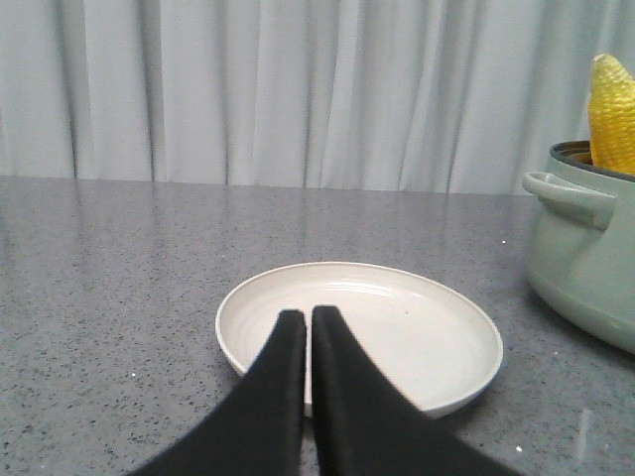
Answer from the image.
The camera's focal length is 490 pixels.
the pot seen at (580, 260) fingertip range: 12.3 inches
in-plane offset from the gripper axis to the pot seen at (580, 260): Right 8.0 inches, down 3.6 inches
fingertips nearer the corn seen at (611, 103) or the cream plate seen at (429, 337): The cream plate
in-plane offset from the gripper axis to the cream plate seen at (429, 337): Right 3.7 inches, down 5.7 inches
